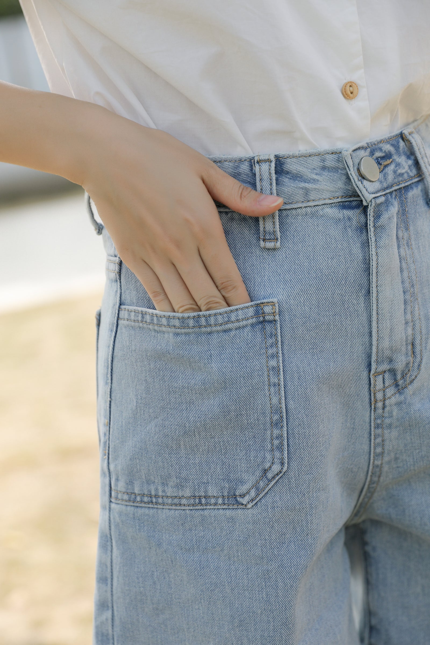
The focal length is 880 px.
**Question:** Has the patch pocket located at (196, 406) got more than 100 centimetres of space between it and the camera?
**Answer:** No.

**Question:** Could you estimate how far the belt loop located at (267, 189) is from the camera? [centimeters] A rough figure will do. Spell it out.
**Answer:** Fifty-seven centimetres.

**Question:** What depth would a depth sensor at the camera report for point (202, 145)? [centimeters] A rough figure will do. Spell it out.
**Answer:** Fifty-nine centimetres.

